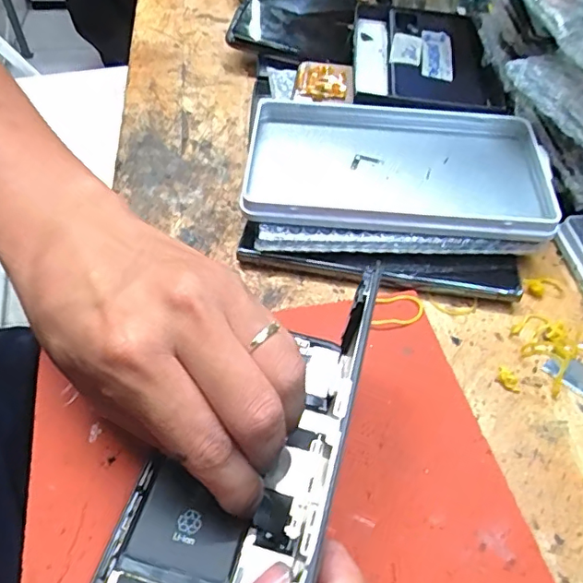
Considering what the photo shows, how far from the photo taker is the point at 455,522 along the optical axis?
226 millimetres

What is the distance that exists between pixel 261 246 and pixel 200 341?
0.13 meters

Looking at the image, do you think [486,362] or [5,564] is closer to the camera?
[486,362]

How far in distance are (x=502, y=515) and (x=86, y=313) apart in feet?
0.62

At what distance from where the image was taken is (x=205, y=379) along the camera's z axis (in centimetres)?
18.8

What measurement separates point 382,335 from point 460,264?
0.07m

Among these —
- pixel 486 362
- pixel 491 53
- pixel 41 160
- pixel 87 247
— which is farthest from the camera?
pixel 491 53

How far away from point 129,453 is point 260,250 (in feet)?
0.43

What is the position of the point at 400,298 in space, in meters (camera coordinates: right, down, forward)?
(0.062, 0.004, 0.302)

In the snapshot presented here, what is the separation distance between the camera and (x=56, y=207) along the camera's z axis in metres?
0.23

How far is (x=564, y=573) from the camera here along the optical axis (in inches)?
8.61

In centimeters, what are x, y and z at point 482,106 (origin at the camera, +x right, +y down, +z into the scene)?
(12.5, -12.1, 34.8)

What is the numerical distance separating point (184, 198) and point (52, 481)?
0.19m

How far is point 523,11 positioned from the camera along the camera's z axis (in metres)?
0.34

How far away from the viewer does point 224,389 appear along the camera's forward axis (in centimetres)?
18.7

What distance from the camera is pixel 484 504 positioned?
231mm

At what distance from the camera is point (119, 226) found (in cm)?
22.8

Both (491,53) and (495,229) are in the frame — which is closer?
(495,229)

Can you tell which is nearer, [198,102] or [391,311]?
[391,311]

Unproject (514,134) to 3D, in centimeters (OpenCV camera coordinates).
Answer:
(14.8, -10.4, 35.2)

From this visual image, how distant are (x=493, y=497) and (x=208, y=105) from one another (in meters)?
0.34

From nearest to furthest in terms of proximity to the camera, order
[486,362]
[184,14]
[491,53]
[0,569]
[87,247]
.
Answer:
[87,247]
[486,362]
[0,569]
[491,53]
[184,14]

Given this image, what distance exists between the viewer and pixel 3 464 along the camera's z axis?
0.36 meters
